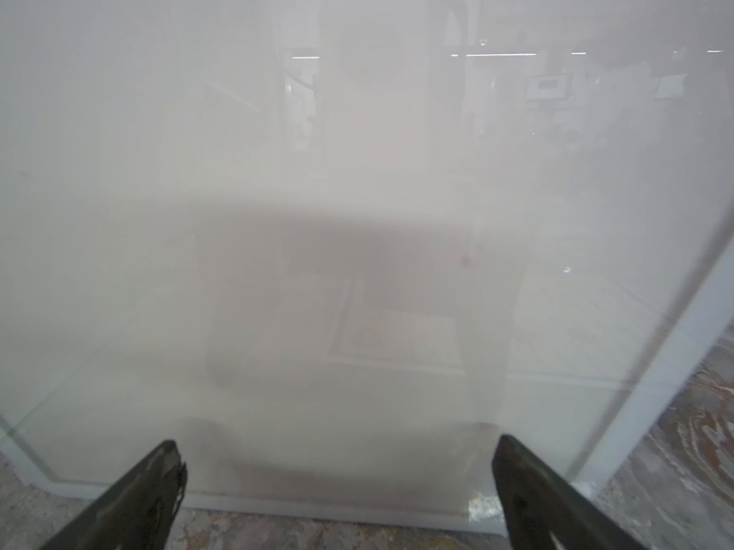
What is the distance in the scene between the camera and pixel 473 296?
0.079 metres

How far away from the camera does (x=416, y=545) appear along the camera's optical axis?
13.6cm

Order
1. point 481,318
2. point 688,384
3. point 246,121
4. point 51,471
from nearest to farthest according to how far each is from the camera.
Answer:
point 246,121 < point 481,318 < point 51,471 < point 688,384

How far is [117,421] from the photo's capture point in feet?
0.355

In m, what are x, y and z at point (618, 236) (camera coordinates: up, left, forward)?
(0.008, -0.051, 0.071)

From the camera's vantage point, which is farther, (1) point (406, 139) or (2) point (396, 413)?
(2) point (396, 413)

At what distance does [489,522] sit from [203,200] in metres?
0.154

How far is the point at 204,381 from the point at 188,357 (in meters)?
0.011

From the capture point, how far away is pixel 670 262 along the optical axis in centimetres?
7.3

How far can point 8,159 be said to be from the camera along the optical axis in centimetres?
6.1

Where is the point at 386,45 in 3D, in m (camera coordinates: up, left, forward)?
(0.036, -0.003, 0.053)

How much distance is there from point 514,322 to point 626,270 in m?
0.024

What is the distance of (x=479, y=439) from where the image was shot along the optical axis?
107mm

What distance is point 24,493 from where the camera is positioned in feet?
0.459

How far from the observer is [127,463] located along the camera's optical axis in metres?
0.124

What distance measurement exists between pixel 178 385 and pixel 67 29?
87 millimetres

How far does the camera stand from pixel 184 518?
13.7 cm

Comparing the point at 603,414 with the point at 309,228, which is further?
the point at 603,414

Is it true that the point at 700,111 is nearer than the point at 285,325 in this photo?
Yes

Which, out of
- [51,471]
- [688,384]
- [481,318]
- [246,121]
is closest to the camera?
[246,121]

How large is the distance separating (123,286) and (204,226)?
31mm

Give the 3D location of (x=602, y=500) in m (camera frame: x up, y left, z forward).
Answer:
(-0.092, -0.102, 0.150)

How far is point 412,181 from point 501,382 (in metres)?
0.061
